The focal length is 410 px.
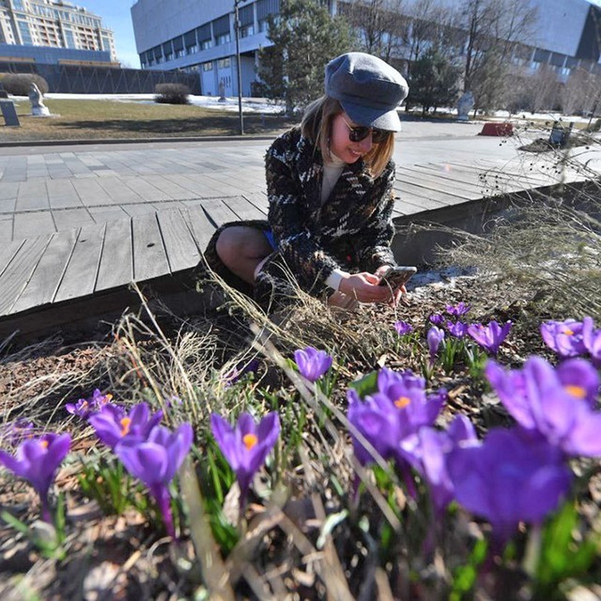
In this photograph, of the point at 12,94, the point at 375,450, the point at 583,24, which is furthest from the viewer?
the point at 583,24

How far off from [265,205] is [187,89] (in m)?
30.5

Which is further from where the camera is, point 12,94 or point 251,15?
point 251,15

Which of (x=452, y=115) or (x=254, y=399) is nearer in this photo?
(x=254, y=399)

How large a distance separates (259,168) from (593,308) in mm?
4958

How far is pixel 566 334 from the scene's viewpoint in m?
0.84

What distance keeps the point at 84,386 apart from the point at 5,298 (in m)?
0.68

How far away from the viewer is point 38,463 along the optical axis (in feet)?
2.13

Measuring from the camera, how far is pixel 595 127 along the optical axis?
108 inches

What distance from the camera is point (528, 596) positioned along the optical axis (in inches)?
16.5

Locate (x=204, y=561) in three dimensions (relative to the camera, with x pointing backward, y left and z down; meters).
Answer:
(-0.55, 0.13, 0.34)

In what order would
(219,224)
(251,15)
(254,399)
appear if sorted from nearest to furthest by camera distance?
(254,399) → (219,224) → (251,15)

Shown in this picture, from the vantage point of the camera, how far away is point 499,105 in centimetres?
2770

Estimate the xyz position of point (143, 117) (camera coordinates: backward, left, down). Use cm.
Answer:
(-1820, 689, -801)

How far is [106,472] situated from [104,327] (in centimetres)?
164

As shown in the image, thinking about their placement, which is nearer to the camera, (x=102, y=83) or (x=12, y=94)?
(x=12, y=94)

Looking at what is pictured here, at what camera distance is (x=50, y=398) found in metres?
1.66

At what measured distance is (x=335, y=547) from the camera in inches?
24.0

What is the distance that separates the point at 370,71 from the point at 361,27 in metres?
31.1

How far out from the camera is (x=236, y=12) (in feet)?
46.6

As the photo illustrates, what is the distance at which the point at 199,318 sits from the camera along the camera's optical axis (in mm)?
2309

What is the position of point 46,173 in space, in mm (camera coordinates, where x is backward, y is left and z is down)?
(-5277, 3234, -1615)

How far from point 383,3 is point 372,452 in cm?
3426
